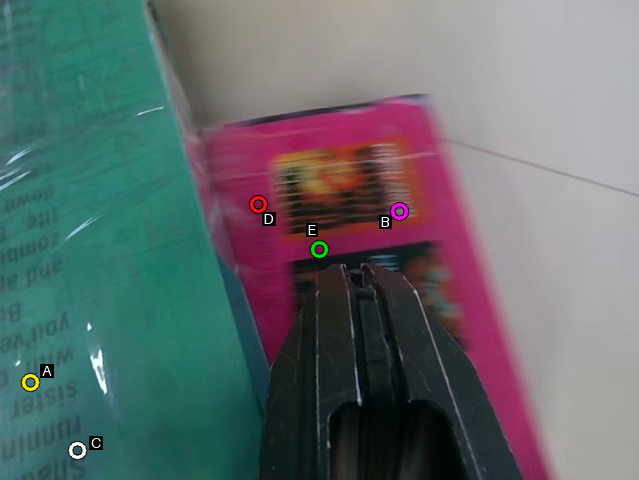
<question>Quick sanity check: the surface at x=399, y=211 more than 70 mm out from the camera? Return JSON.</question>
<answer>{"result": true}</answer>
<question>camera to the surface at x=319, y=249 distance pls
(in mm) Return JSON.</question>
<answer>{"result_mm": 114}</answer>
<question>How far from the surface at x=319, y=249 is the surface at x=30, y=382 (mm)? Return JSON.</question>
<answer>{"result_mm": 75}</answer>
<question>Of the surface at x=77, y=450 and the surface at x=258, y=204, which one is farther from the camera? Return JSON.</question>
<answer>{"result": "surface at x=258, y=204"}</answer>
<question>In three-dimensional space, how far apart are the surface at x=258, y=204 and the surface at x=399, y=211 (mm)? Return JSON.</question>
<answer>{"result_mm": 43}</answer>
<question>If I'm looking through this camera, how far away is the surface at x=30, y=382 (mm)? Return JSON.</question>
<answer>{"result_mm": 82}</answer>
